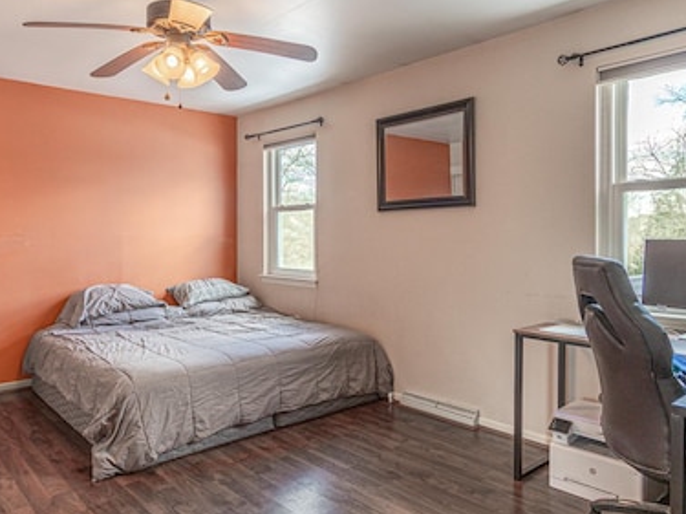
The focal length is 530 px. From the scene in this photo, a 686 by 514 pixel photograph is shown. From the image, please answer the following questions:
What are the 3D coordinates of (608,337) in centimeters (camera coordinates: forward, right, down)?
(192, 94, 28)

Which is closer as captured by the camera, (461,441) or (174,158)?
(461,441)

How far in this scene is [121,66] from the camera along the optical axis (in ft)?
8.93

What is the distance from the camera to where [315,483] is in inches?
104

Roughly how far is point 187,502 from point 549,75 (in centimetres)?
288

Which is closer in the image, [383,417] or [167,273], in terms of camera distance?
[383,417]

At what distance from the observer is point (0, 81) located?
3962 millimetres

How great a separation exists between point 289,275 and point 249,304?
0.47m

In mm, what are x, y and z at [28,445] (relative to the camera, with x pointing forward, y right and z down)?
(3069, -1810, 1080)

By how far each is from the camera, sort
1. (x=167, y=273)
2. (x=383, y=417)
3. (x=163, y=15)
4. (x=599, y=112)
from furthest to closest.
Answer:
(x=167, y=273)
(x=383, y=417)
(x=599, y=112)
(x=163, y=15)

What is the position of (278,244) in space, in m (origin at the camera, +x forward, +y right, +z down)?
(5.08, -0.61, -0.13)

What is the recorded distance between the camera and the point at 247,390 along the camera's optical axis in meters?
3.18

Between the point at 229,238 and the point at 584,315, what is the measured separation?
12.9 ft

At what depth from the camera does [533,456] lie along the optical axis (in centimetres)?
295

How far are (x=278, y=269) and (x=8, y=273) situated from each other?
86.6 inches

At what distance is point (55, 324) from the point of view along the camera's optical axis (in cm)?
421

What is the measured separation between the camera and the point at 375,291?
4.04m

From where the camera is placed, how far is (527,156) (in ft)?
10.2

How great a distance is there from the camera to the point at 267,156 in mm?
5054

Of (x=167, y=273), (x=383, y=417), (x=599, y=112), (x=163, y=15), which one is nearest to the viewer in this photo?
(x=163, y=15)

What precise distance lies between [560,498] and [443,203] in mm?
1811

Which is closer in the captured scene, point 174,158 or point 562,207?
point 562,207

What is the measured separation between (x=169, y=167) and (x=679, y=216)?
13.2 feet
